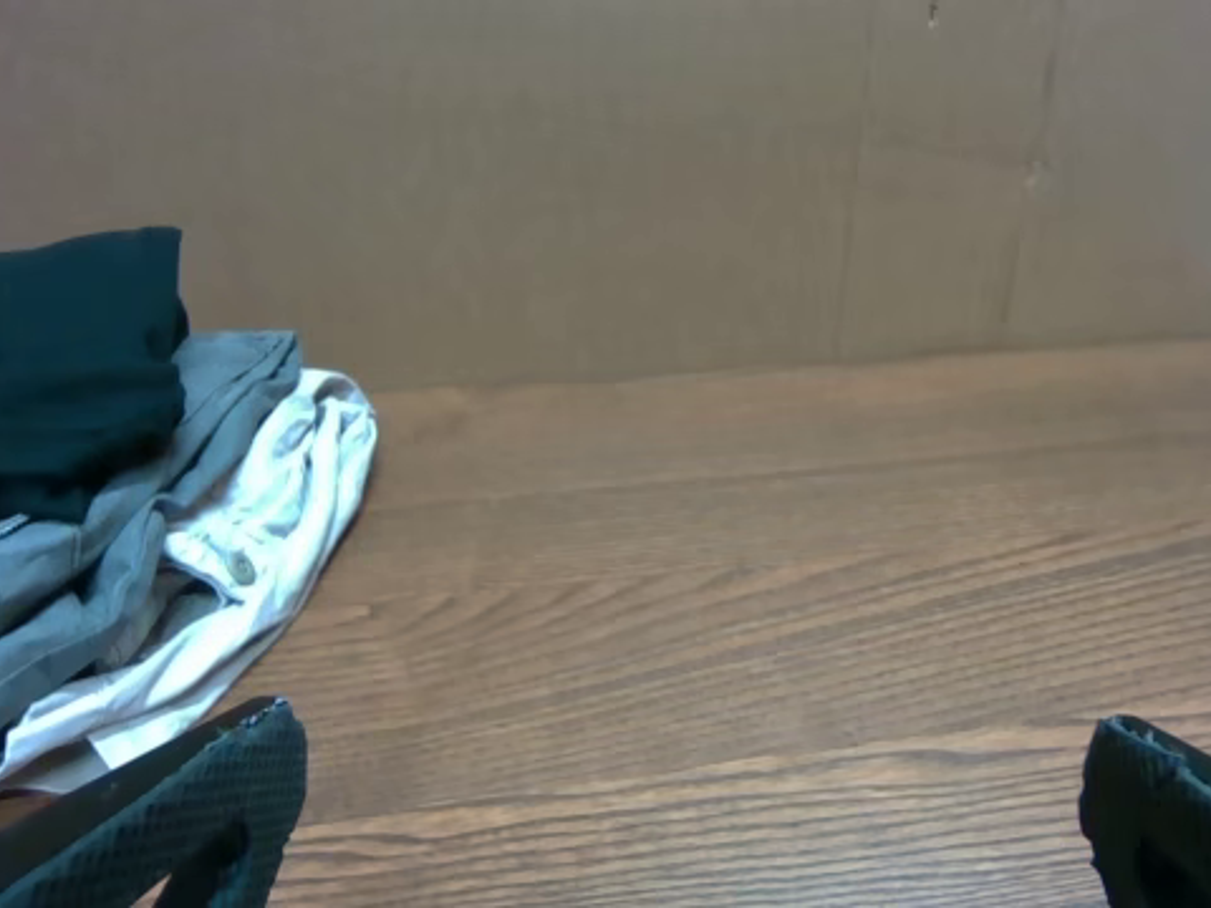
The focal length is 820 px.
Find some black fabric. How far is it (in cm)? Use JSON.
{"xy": [36, 331], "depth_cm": 32.8}
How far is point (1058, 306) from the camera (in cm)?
67.5
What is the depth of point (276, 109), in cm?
49.6
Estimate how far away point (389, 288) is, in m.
0.564
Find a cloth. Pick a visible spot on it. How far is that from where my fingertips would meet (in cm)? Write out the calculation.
Where the fingertips would meet: at (690, 745), depth ≈ 9.5 cm
Cloth: at (251, 543), depth ≈ 37.6 cm
Forward = object depth − fingertip depth = 37.6 − 9.5 = 28.1 cm
Right of the fingertips ≈ -20.6 cm
Down from the fingertips ≈ 0.7 cm
Total distance = √(forward² + right² + down²) = √(28.1² + (-20.6)² + 0.7²) = 34.8 cm
